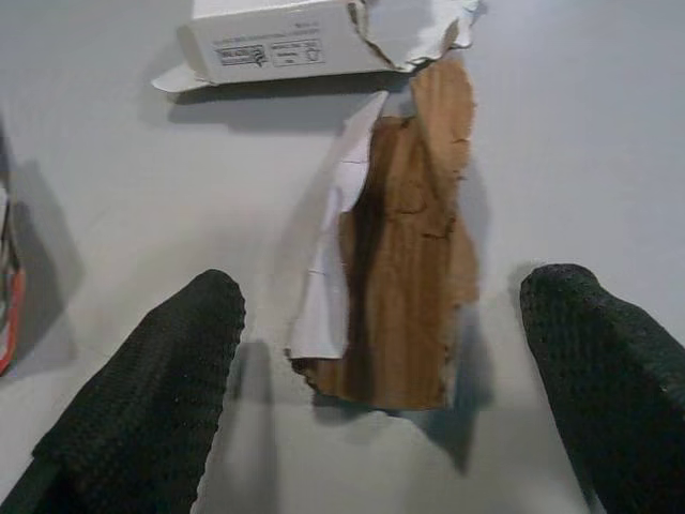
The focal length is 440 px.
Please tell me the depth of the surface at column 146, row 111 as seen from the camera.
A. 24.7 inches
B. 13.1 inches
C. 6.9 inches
C
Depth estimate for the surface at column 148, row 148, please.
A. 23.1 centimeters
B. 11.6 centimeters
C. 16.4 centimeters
C
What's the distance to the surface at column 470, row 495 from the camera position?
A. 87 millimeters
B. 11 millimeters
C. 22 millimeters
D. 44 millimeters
A
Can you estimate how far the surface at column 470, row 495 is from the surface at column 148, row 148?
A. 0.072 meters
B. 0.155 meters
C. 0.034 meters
B
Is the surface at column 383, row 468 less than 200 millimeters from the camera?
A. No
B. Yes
B
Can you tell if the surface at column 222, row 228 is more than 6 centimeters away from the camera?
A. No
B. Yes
B
